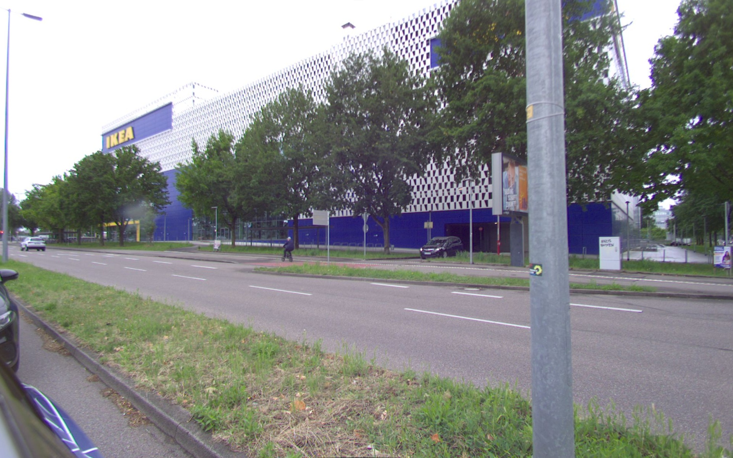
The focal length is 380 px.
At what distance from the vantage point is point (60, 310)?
6.79 m

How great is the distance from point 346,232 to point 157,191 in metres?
31.1

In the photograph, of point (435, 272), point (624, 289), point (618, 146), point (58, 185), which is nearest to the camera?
point (624, 289)

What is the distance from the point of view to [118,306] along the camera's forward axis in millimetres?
7332

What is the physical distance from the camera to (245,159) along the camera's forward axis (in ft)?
144

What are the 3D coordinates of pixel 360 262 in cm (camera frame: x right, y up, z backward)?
(2, -225, -2575)

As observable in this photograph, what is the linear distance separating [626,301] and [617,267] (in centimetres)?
852

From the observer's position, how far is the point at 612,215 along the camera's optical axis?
3334 cm

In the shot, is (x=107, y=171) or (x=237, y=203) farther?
(x=107, y=171)

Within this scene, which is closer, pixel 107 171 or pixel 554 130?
pixel 554 130

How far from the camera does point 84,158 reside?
206 ft

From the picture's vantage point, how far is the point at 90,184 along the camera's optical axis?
52.6 metres

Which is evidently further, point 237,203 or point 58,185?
point 58,185

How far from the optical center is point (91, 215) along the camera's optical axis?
61129 millimetres

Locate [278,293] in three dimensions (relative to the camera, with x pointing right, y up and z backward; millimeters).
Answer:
(-2294, -1777, -10615)

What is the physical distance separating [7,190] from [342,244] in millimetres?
37148

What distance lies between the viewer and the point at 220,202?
47742mm

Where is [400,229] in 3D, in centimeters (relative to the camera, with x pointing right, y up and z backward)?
(483, -23, -4654)

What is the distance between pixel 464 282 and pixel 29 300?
11.6 meters

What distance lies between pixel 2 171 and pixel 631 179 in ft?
104

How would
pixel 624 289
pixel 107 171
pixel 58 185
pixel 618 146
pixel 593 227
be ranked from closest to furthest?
pixel 624 289 < pixel 618 146 < pixel 593 227 < pixel 107 171 < pixel 58 185

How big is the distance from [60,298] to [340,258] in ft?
66.5

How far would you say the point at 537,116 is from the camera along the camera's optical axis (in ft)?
6.37
